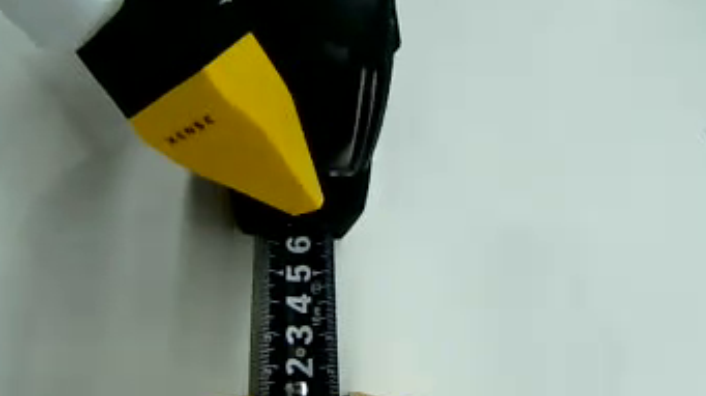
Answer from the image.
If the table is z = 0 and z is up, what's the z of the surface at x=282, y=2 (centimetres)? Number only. 7.8
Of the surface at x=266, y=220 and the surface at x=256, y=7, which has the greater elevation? surface at x=256, y=7
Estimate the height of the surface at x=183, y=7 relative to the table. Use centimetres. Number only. 9.4
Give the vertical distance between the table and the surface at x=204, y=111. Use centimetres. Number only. 7.9
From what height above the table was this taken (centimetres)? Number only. 14.6
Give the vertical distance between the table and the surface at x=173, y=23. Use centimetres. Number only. 9.3
